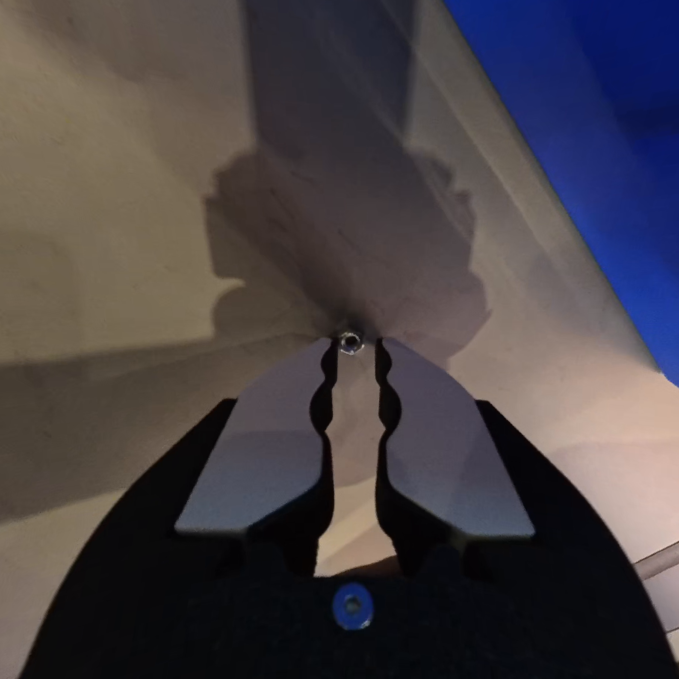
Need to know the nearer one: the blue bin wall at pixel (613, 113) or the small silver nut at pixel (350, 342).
the blue bin wall
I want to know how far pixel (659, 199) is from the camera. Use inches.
approx. 2.9 inches
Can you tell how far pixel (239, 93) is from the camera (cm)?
approx. 11.4 centimetres
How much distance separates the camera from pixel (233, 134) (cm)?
approx. 11.8 centimetres
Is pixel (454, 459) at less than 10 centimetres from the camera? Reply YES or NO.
YES
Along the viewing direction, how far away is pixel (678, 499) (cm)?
approx. 18.9 centimetres
